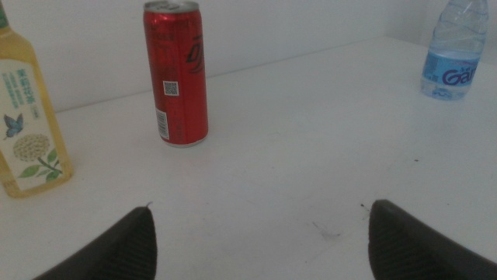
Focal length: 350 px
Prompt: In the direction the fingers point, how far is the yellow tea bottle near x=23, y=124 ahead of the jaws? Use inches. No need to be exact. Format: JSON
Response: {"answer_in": 7}

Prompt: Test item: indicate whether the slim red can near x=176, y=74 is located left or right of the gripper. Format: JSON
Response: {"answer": "left"}

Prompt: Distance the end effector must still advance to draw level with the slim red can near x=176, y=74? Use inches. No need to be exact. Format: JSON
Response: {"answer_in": 10}

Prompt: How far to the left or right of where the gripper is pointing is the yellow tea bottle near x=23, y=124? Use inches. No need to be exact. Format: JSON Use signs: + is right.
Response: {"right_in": -8}

